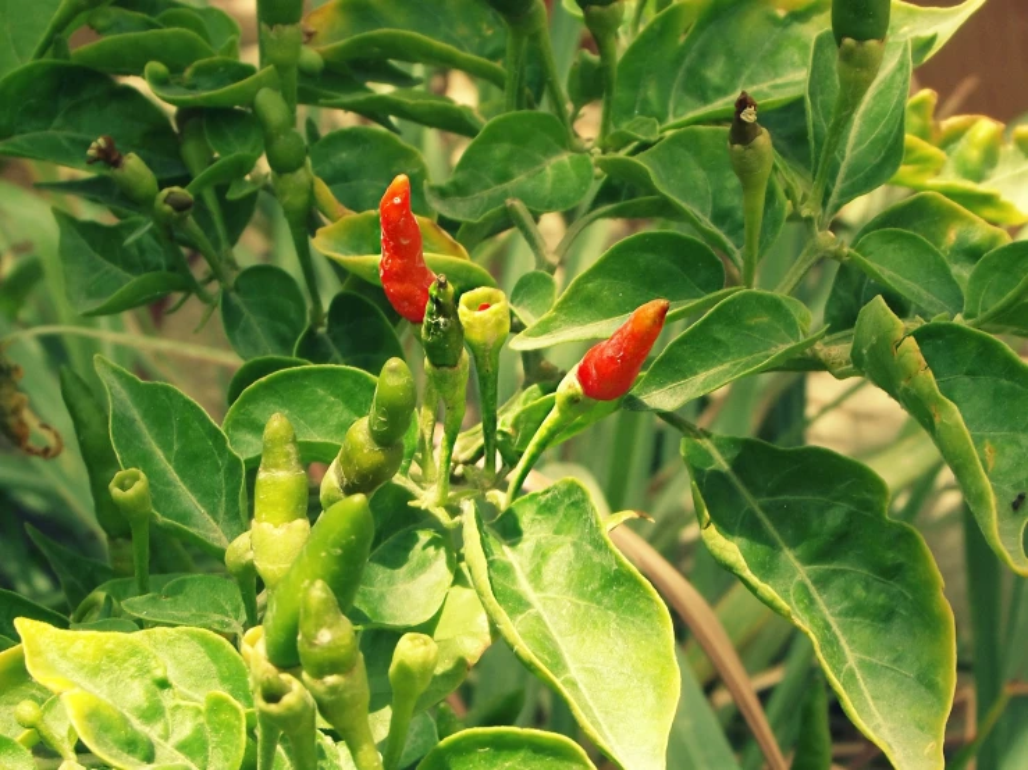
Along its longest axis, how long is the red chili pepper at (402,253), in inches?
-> 1.0 inches
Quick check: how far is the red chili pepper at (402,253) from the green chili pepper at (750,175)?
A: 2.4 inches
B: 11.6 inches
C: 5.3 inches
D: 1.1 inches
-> A
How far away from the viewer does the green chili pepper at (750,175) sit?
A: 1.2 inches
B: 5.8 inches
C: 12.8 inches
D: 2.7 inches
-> C
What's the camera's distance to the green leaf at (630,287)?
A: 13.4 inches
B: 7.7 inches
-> A
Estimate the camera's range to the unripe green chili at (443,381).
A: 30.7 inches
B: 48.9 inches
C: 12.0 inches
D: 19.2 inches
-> C
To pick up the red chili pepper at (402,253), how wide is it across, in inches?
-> 0.3 inches
